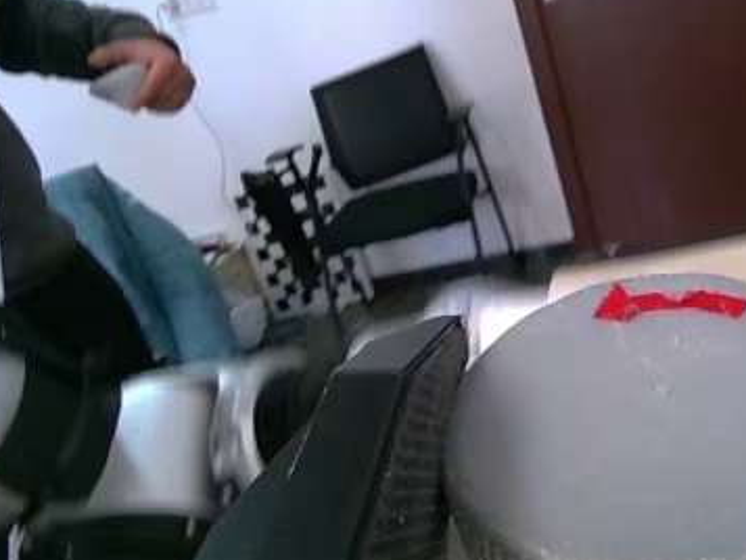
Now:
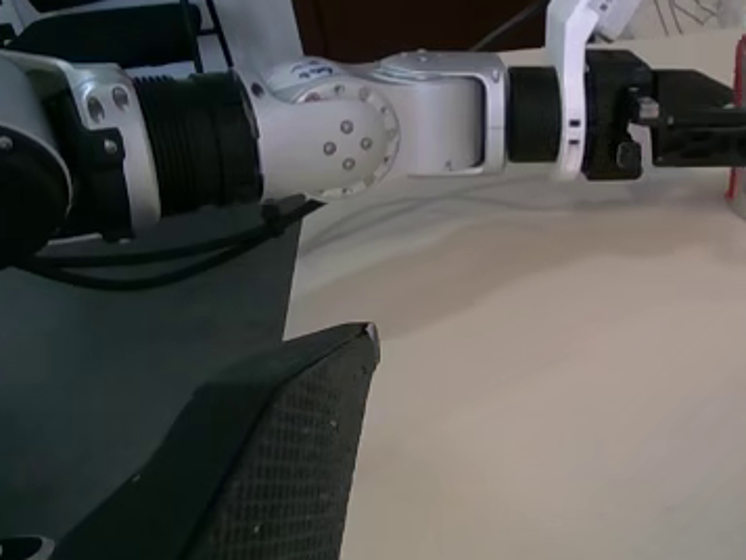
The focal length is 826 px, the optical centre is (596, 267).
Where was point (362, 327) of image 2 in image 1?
on the gripper
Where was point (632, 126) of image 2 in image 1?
moved
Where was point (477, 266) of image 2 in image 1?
hidden
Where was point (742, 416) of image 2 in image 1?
out of view
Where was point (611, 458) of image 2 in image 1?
out of view
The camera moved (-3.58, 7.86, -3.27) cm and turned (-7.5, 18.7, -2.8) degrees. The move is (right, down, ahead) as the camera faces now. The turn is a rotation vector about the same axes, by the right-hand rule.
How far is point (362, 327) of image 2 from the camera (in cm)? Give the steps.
In image 1: it moves with the camera, so can't triangulate
Depth ≈ 9.3 cm
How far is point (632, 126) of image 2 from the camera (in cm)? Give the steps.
In image 1: it moved, so can't triangulate
Depth ≈ 39.2 cm
